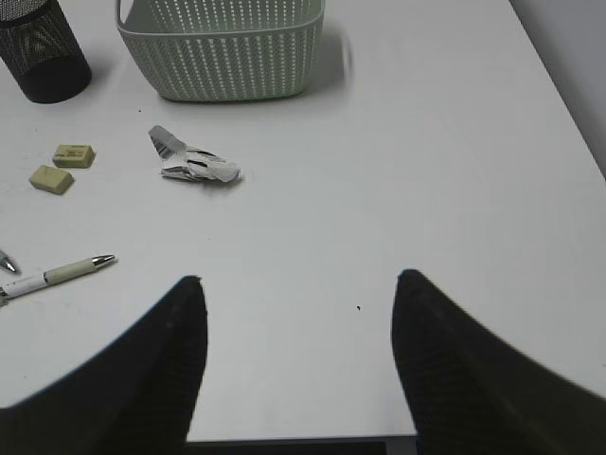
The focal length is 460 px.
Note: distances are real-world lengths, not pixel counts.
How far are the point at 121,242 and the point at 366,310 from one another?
220mm

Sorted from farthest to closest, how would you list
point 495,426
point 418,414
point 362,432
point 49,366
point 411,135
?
1. point 411,135
2. point 49,366
3. point 362,432
4. point 418,414
5. point 495,426

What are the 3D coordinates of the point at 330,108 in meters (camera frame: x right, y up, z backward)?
(0.028, 0.109, -0.500)

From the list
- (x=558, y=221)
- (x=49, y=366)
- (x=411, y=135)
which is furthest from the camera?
(x=411, y=135)

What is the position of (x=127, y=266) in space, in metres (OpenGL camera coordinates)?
(-0.150, -0.048, -0.394)

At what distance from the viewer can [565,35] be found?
530 millimetres

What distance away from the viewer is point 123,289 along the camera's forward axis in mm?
381

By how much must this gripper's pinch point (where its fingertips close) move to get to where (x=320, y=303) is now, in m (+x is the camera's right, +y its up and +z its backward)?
(0.013, -0.048, -0.244)

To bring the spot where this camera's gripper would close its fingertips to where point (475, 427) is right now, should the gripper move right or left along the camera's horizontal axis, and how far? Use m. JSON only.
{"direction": "right", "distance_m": 0.027}

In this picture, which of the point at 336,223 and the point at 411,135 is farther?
the point at 411,135

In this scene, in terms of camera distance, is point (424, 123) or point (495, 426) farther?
point (424, 123)

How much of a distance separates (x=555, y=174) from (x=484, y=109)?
101mm

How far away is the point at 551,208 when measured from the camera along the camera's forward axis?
1.343 ft

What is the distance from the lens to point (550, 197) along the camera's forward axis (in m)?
0.416

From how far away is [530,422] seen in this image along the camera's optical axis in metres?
0.061

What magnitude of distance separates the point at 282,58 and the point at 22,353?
33.9cm

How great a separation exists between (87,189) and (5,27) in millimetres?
178

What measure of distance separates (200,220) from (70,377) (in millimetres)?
349

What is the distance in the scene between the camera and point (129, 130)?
0.495 m

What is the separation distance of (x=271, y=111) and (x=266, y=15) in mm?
147

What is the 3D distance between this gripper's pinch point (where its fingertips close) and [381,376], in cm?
23.5

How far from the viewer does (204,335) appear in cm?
11.9

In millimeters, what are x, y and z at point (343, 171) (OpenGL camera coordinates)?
(37, 37, -446)

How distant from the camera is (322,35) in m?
0.581

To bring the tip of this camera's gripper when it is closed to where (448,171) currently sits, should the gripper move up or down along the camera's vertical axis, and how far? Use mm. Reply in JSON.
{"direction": "up", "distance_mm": 62}

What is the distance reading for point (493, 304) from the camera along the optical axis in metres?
0.359
